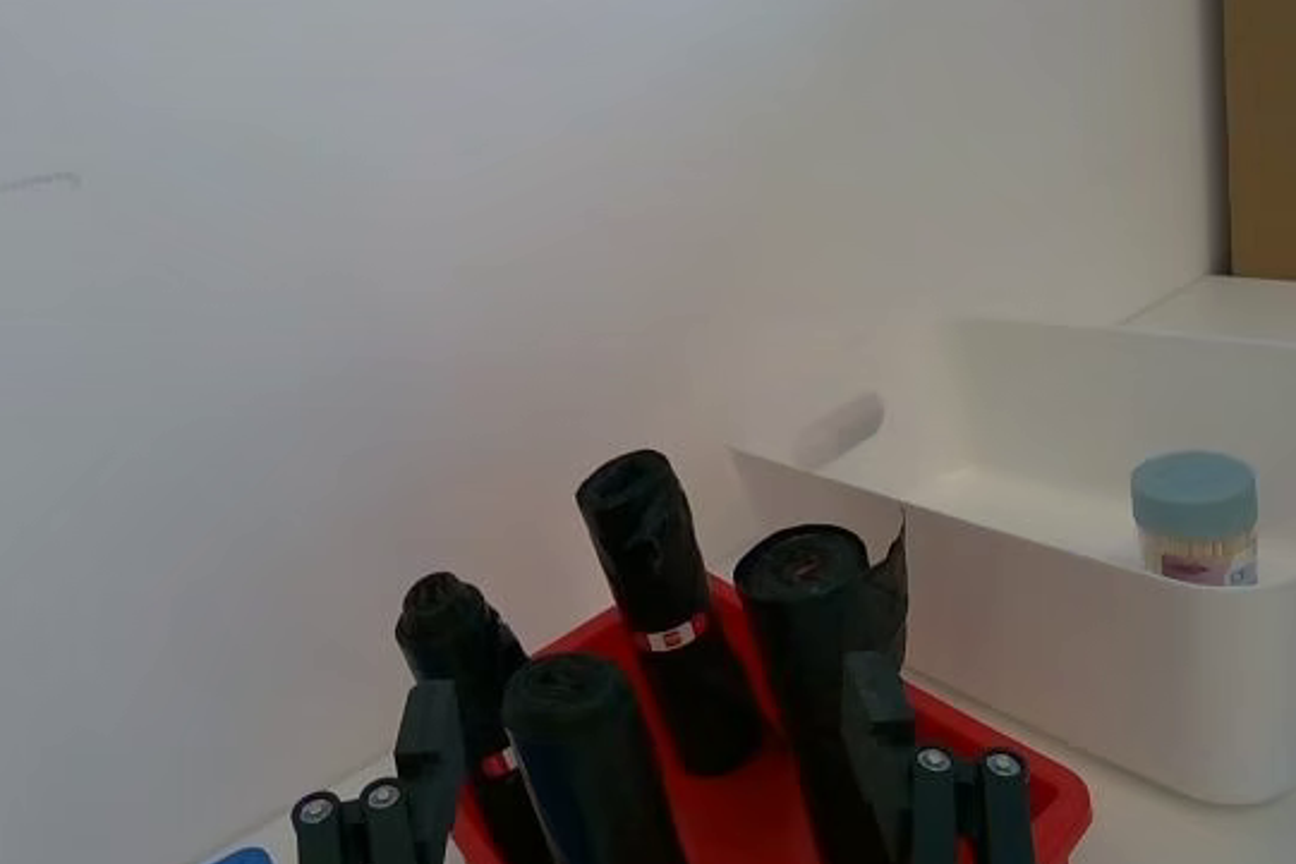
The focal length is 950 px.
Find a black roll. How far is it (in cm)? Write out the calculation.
Pixel: (633, 503)
Endpoints: (631, 629), (709, 599)
Size in the image = sqrt((709 - 631)^2 + (629 - 599)^2) = 84 px
Actual size ≈ 3.7 cm
Depth = focal length * actual size / size in the image = 950 * 3.7 / 84 = 41.8 cm
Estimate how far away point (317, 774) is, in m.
0.525
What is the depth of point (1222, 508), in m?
0.408
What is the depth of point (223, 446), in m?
0.469
